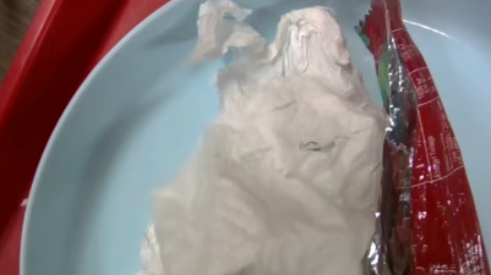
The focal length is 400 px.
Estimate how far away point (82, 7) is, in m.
0.116
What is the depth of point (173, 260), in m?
0.090
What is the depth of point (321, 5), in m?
0.107
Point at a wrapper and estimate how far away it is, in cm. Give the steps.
Location: (426, 254)
Endpoints: (377, 214), (470, 192)
Size in pixels = sqrt((470 - 377)^2 + (214 - 192)^2) = 96 px
Physical size: about 2.3 cm
Distance = focal length * physical size / size in pixels = 400 * 2.3 / 96 = 9.6 cm
